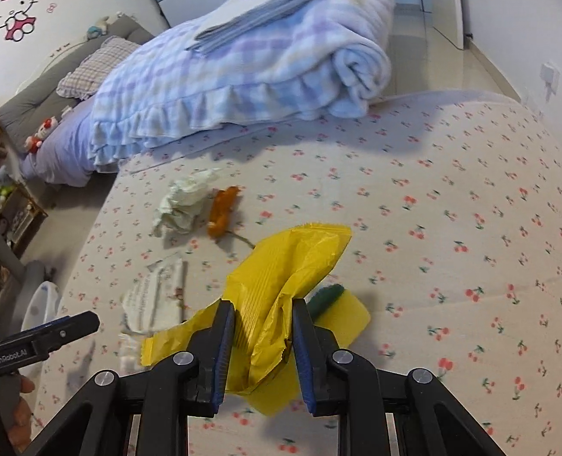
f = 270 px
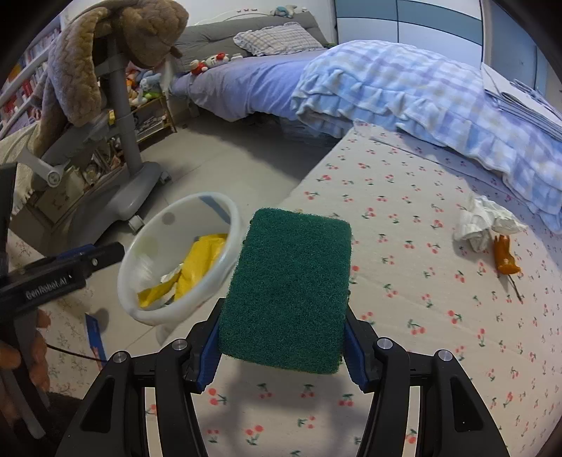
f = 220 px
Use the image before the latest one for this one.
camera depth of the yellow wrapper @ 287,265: 12.8 centimetres.
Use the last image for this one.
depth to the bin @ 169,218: 29.5 centimetres.
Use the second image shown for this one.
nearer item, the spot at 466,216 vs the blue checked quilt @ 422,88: The spot at 466,216.
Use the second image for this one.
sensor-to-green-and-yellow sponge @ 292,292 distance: 9.9 centimetres.
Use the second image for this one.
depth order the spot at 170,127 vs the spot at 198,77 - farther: The spot at 170,127.
